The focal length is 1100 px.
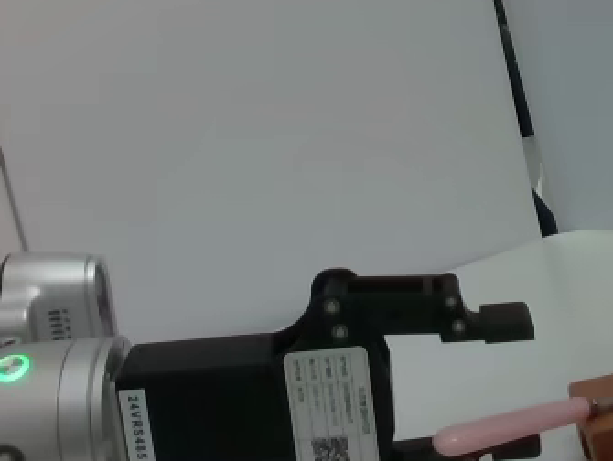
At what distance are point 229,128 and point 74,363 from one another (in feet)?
1.530

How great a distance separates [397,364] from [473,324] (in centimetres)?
26.6

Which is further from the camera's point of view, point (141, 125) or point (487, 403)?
point (141, 125)

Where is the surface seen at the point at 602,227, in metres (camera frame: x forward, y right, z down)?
(0.909, 0.247, -0.002)

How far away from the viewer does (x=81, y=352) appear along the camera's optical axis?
400 millimetres

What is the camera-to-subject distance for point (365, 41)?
0.879 metres

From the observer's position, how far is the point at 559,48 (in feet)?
2.917

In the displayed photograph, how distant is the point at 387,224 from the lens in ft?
2.932

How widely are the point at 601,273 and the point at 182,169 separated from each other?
316 mm

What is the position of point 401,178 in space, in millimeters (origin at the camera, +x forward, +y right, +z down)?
(896, 77, -42)

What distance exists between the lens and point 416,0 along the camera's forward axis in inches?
35.15

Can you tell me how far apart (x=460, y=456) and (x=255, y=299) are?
0.459m

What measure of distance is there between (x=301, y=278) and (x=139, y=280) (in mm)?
125

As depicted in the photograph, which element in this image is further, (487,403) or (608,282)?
(608,282)

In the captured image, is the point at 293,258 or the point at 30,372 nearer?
the point at 30,372

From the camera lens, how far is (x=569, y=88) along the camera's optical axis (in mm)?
893

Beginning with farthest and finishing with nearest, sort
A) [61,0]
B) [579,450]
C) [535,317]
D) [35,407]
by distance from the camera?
[61,0], [535,317], [579,450], [35,407]

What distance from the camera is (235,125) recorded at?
0.846 m

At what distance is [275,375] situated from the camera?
15.10 inches

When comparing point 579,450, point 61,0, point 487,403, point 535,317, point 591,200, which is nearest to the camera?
point 579,450

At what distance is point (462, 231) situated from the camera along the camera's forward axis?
91.8 cm

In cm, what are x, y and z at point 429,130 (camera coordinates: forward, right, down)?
(90.3, 10.0, -8.2)

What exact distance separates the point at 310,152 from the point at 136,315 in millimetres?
181
